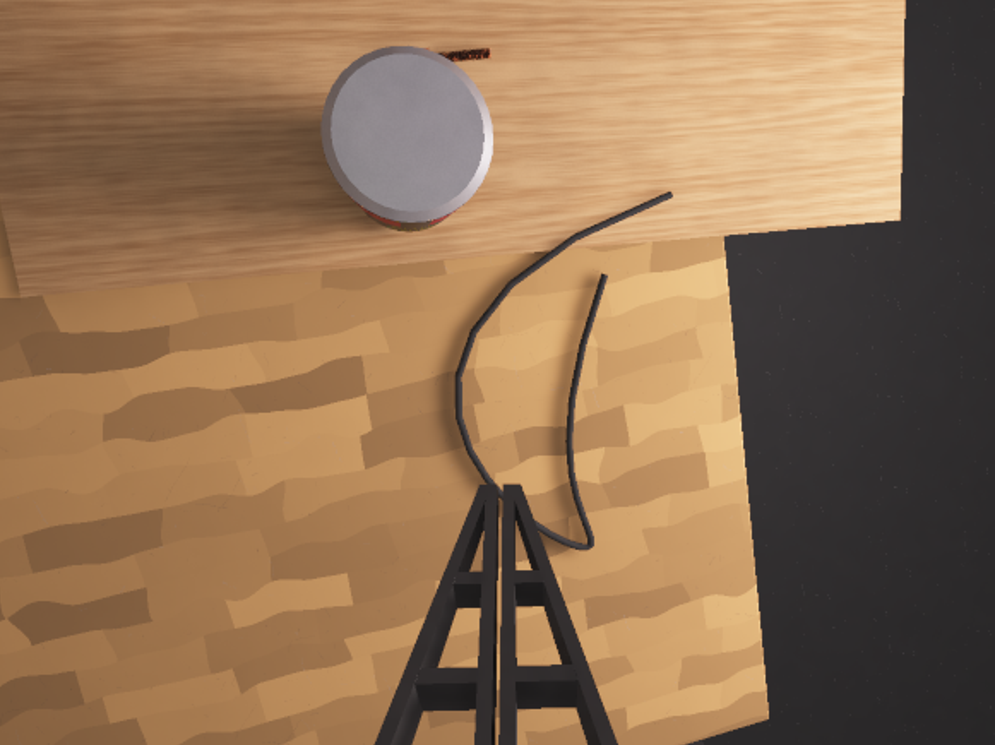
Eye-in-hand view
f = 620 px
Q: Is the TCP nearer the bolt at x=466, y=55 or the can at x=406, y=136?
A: The can.
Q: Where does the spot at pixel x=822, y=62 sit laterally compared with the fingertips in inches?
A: Right by 7.8 in.
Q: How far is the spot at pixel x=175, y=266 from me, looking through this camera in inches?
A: 13.5 in.
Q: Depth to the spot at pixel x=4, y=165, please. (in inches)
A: 12.6 in.
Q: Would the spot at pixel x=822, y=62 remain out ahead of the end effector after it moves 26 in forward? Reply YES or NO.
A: NO.
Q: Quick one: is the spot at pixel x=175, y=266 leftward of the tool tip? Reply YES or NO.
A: YES.
